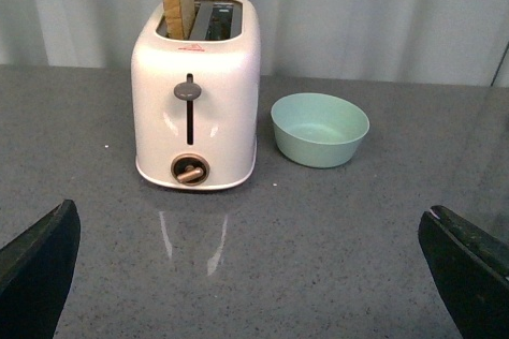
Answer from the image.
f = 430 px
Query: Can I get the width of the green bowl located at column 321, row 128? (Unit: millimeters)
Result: 114 millimeters or so.
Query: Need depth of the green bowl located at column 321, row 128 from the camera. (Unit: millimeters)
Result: Around 583 millimeters.
